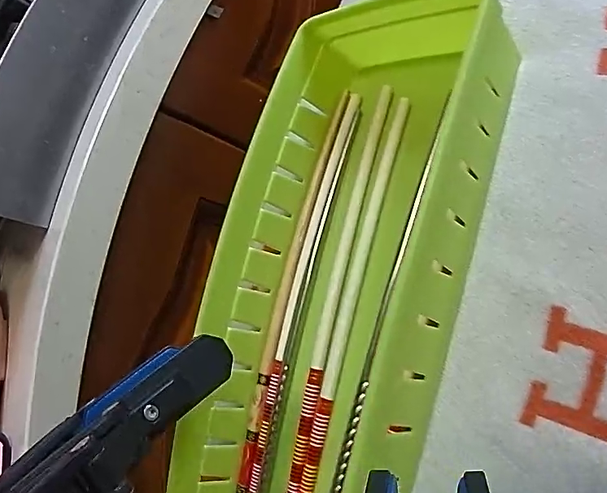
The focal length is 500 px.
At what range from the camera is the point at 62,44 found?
0.341 meters

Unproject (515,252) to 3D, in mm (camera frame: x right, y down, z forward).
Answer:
(81, 0, 182)

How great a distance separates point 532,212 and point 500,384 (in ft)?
0.228

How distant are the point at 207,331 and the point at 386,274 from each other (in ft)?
0.299

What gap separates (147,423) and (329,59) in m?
0.215

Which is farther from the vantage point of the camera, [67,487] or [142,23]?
[142,23]

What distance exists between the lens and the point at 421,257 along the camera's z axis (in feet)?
0.543

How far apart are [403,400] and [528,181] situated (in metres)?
0.102

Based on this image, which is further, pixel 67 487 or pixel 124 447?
pixel 124 447

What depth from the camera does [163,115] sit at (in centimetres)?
37.1

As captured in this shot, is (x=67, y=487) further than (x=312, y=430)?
No

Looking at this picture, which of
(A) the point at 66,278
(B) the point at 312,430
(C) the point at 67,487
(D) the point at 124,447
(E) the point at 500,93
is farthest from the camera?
(A) the point at 66,278

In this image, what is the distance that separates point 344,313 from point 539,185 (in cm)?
10.4

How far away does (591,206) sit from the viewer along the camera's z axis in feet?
0.542

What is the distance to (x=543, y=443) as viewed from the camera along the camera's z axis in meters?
0.149

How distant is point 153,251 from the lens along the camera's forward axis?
0.379 meters

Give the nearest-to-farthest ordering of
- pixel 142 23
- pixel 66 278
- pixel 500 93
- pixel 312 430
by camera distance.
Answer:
pixel 500 93 → pixel 312 430 → pixel 66 278 → pixel 142 23

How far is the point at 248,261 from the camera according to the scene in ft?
0.833

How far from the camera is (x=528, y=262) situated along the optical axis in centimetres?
17.7

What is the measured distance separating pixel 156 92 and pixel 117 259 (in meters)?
0.123

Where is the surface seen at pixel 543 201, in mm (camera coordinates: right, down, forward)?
(92, -21, 180)

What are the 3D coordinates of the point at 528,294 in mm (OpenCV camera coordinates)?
(83, 16, 173)

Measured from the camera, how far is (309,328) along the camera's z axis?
0.816ft
